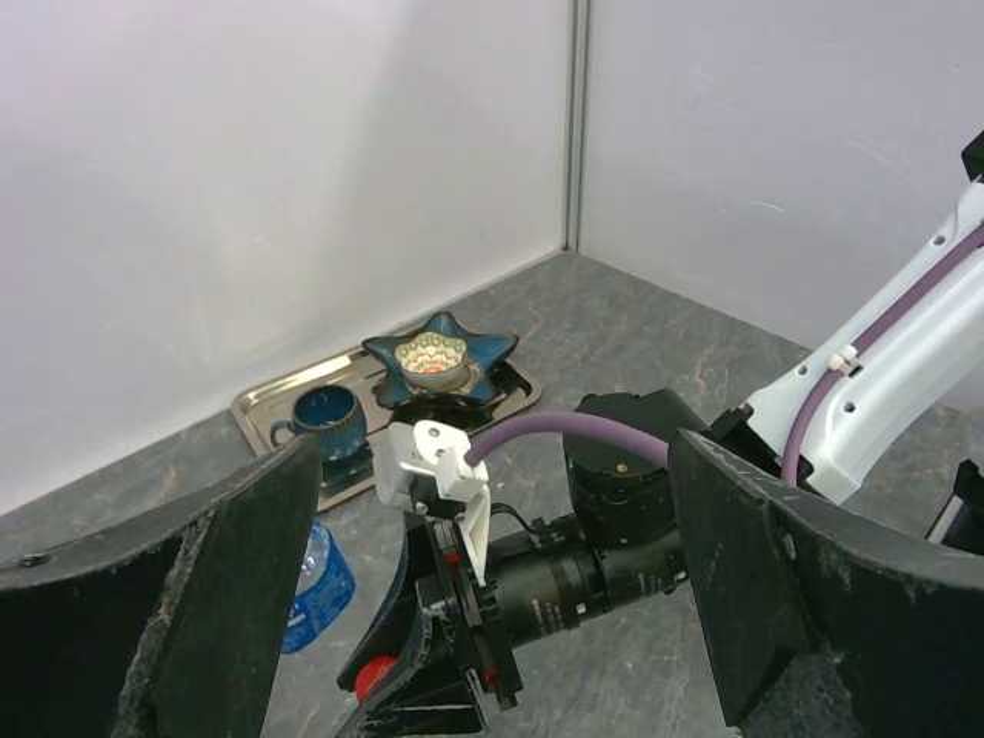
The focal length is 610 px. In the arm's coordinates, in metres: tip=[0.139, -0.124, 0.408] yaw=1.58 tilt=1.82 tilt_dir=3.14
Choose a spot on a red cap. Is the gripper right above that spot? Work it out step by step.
Red cap: pixel (374, 672)
Where the gripper would land: below the picture
Error right in the picture ≈ -0.077 m
Error up in the picture ≈ 0.064 m
Picture right, in the arm's axes = (cos(yaw), sin(yaw)) = (cos(1.58), sin(1.58)) = (-0.009, 1.000)
Picture up, in the arm's axes = (-sin(yaw), cos(yaw)) = (-1.000, -0.009)
Move = error right × picture right + error up × picture up = -0.077 × (-0.009, 1.000) + 0.064 × (-1.000, -0.009) = (-0.063, -0.078) m
Target = tip + move = (0.139, -0.124) + (-0.063, -0.078) = (0.076, -0.202) m
Distance to move = √((-0.063)² + (-0.078)²) = 0.100 m
Lined up (within 0.02 m)? 0.100 ≥ 0.02, so no
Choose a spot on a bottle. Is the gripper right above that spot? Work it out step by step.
Bottle: pixel (326, 583)
Where the gripper would land: below the picture
Error right in the picture ≈ -0.123 m
Error up in the picture ≈ 0.131 m
Picture right, in the arm's axes = (cos(yaw), sin(yaw)) = (cos(1.58), sin(1.58)) = (-0.009, 1.000)
Picture up, in the arm's axes = (-sin(yaw), cos(yaw)) = (-1.000, -0.009)
Move = error right × picture right + error up × picture up = -0.123 × (-0.009, 1.000) + 0.131 × (-1.000, -0.009) = (-0.130, -0.124) m
Target = tip + move = (0.139, -0.124) + (-0.130, -0.124) = (0.009, -0.248) m
Distance to move = √((-0.130)² + (-0.124)²) = 0.180 m
Lined up (within 0.02 m)? 0.180 ≥ 0.02, so no
